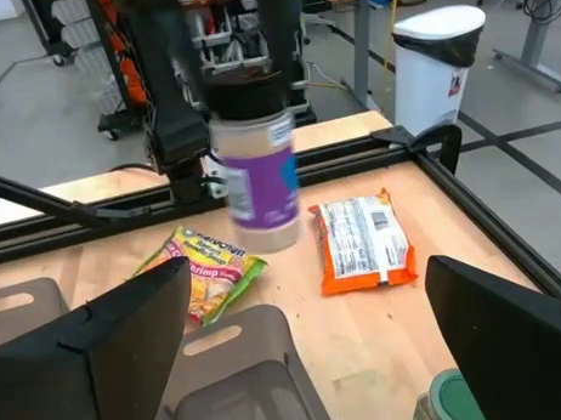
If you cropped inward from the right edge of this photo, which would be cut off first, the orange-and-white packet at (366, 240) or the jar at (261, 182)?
the orange-and-white packet
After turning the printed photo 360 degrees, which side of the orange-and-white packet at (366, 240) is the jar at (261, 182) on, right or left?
left
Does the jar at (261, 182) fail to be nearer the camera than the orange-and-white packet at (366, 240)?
no
